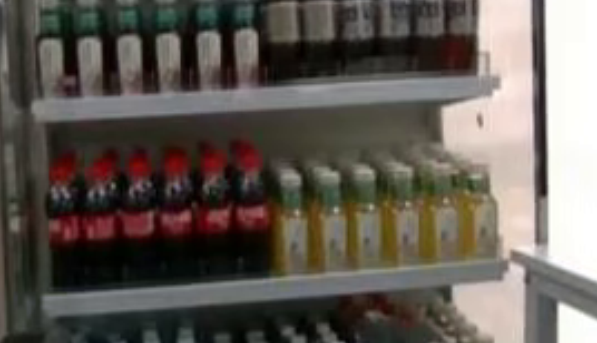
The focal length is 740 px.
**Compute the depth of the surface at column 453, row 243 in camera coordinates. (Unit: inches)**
Looks like 57.4 in.

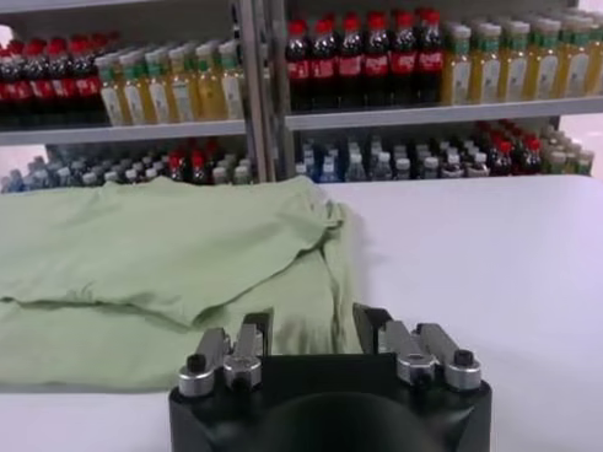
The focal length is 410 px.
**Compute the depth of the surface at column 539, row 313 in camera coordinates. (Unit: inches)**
Looks like 10.2 in.

